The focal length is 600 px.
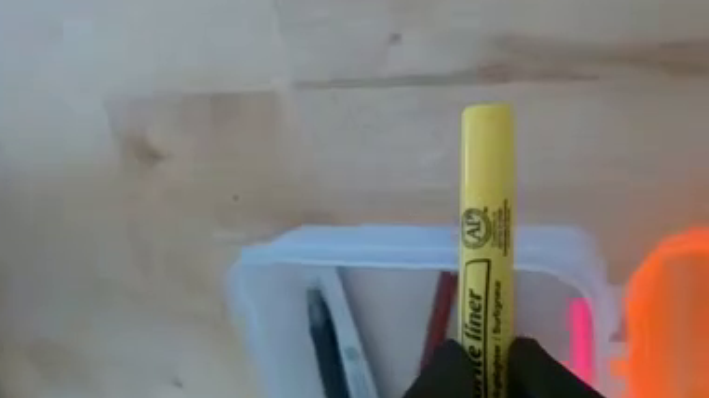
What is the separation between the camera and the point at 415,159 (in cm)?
20.9

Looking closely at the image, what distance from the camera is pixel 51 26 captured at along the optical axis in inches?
10.65

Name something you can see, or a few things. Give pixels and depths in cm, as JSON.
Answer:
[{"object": "black pen", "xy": [330, 361], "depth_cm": 24.8}, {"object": "pink pen", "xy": [583, 337], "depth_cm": 19.9}, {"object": "yellow highlighter", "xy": [486, 231], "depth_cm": 9.6}]

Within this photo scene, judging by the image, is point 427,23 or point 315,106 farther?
point 315,106

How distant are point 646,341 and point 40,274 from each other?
31.3 centimetres

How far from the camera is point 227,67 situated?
0.234m

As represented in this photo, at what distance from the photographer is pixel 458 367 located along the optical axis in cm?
8.9

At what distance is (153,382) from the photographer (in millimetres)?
337

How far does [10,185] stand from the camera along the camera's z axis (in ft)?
1.075

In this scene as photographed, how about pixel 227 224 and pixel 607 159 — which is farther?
pixel 227 224

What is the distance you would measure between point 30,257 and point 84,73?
5.03 inches

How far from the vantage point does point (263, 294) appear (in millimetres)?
242

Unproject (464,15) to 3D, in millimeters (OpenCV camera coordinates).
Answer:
(33, -55, 184)

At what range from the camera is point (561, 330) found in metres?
0.203

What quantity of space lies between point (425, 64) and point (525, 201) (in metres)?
0.055

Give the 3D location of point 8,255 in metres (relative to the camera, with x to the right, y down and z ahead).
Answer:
(-0.190, 0.033, 0.354)

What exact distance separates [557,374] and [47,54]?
265 mm

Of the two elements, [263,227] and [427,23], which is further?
[263,227]
